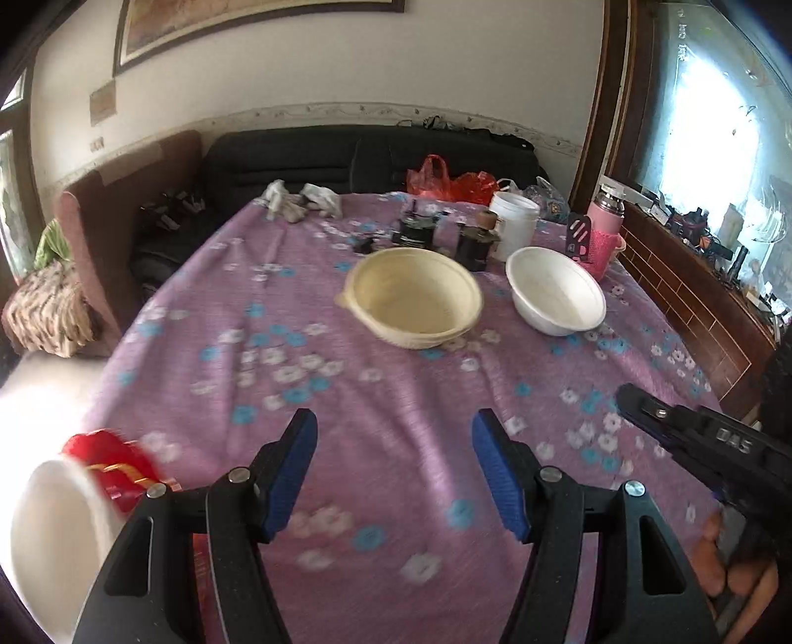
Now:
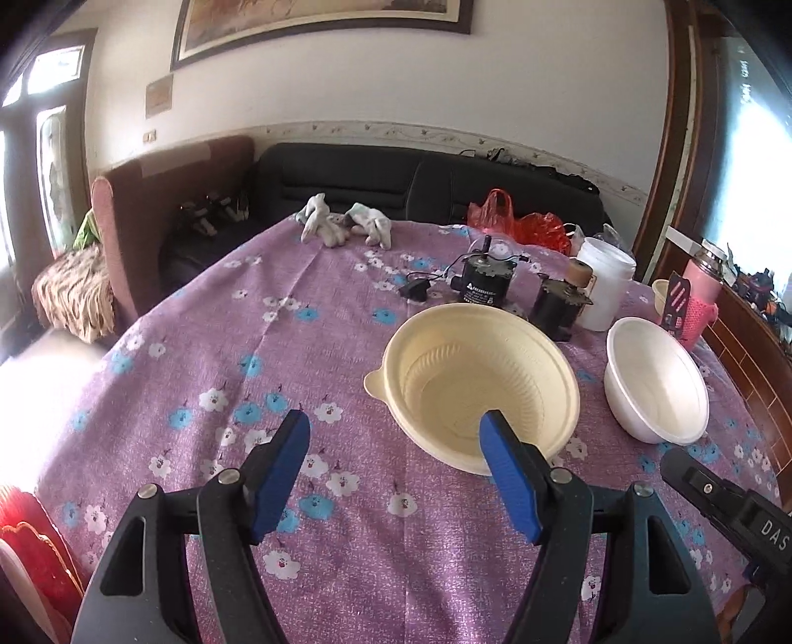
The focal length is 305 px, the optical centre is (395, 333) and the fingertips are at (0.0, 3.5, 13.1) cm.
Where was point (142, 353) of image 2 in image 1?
[167, 319]
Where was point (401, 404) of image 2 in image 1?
[362, 308]
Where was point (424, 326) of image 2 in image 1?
[371, 265]
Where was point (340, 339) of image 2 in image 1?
[315, 285]
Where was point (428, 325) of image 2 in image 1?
[374, 264]
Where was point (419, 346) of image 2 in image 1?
[370, 278]
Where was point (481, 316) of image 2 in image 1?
[411, 255]
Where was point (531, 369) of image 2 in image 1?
[449, 287]
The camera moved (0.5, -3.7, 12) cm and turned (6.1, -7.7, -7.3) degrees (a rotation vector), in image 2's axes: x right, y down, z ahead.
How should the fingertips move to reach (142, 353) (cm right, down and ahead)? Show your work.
Same point in image 1: (167, 319)
Lens distortion: too large to triangulate
Estimated depth ~ 22.2 cm
Right of the camera ~ -24.8 cm
Down from the camera ~ 1.9 cm
From the fingertips = (right, down, depth) - fingertips = (-24.8, 1.9, 22.2) - (0.0, 3.5, 13.1) = (-24.8, -1.6, 9.1) cm
Would the fingertips close on that exact spot? no
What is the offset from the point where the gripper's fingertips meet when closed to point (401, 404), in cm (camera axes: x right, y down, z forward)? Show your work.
Same point in image 1: (362, 308)
Lens distortion: small
With the camera's turn undone = (362, 308) rotated by (-6.1, 7.7, 7.3) degrees = (404, 339)
Disparity in y = 339 - 404 = -65 px
Pixels from centre = 339 - 333 = 6 px
Depth = (focal length * move down - pixels from centre * move ahead) / disparity = (305 * (-3.7) - 6 * 12) / (-65) = (-1128.5 - 72) / (-65) = -1200.5 / (-65) = 18.5 cm
Right of the camera = (x - centre x) * depth / focal length = (401 - 395) * 18.5 / 305 = 0.4 cm
Down from the camera = (y - centre y) * depth / focal length = (404 - 333) * 18.5 / 305 = 4.3 cm
From the fingertips = (right, down, depth) - fingertips = (0.4, 4.3, 18.5) - (0.0, 3.5, 13.1) = (0.4, 0.8, 5.4) cm
Would the fingertips close on that exact spot? no
